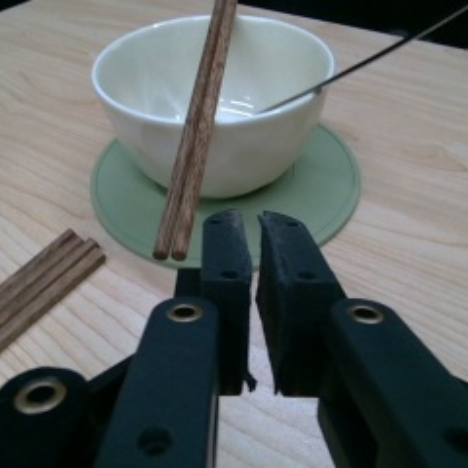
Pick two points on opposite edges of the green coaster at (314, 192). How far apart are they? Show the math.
Physical size ≈ 14.8 cm
Opposite edges: (97, 210), (359, 190)
Apparent size = √((359 − 97)² + (210 − 190)²) = 263 px
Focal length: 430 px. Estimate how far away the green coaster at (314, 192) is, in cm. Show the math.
Depth = focal length × physical size / apparent size = 430 × 14.8 / 263 = 24.2 cm
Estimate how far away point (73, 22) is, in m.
0.454
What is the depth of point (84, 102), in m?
0.331
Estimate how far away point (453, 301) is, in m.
0.191
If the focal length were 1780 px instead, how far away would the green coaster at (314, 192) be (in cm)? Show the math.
Depth = focal length × physical size / apparent size = 1780 × 14.8 / 263 = 100.2 cm
